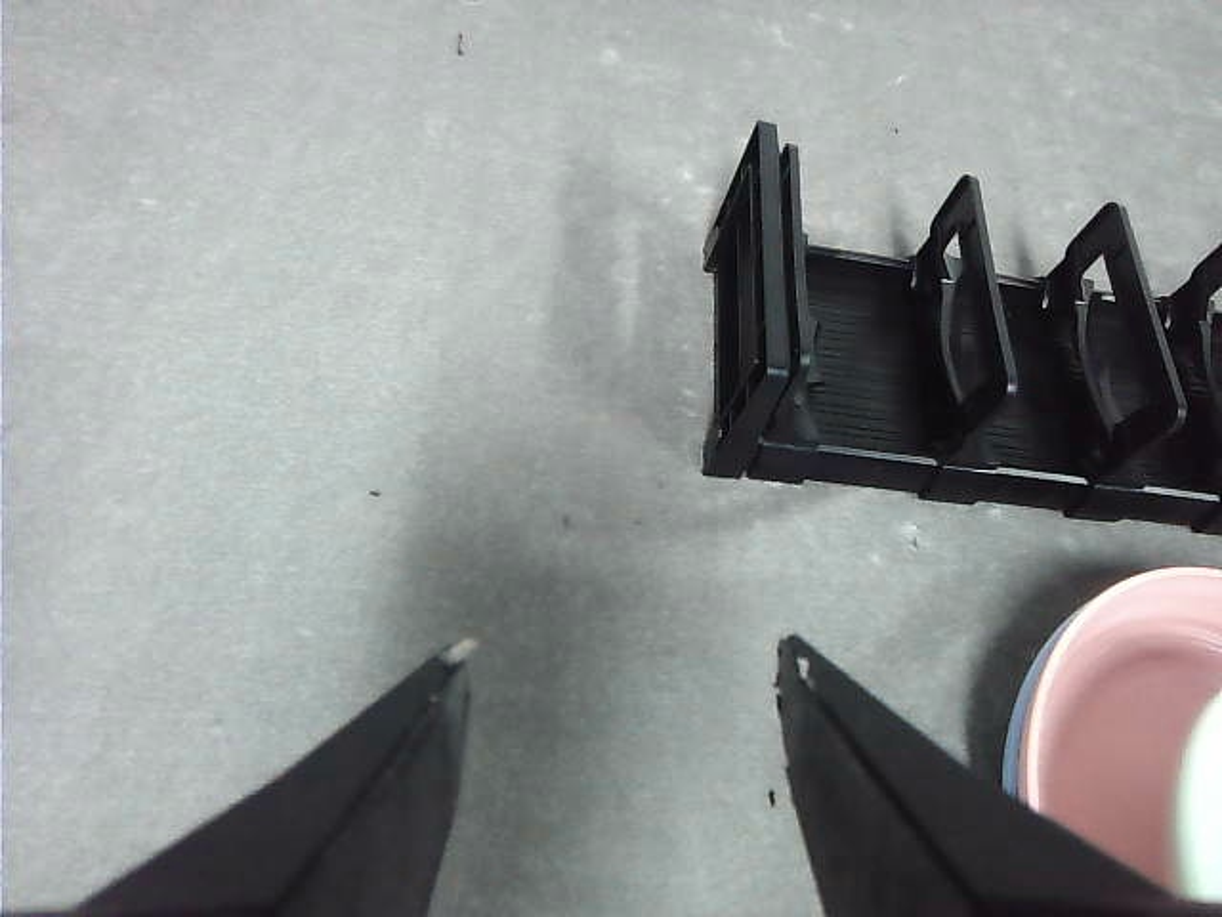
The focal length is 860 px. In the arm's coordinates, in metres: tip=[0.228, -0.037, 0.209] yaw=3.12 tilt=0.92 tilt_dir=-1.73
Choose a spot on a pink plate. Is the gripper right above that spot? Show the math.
Pink plate: pixel (1127, 682)
Going straight down, the gripper lands at: (528, 849)
Gap right in the picture ≈ 0.230 m
Gap up in the picture ≈ 0.063 m
Picture right, in the arm's axes = (cos(yaw), sin(yaw)) = (cos(3.12), sin(3.12)) = (-1.000, 0.022)
Picture up, in the arm's axes = (-sin(yaw), cos(yaw)) = (-0.022, -1.000)
Move = gap right × picture right + gap up × picture up = 0.230 × (-1.000, 0.022) + 0.063 × (-0.022, -1.000) = (-0.231, -0.058) m
New position = tip + move = (0.228, -0.037) + (-0.231, -0.058) = (-0.003, -0.095) m
Distance to move = √((-0.231)² + (-0.058)²) = 0.238 m
Lined up (within 0.02 m)? 0.238 ≥ 0.02, so no
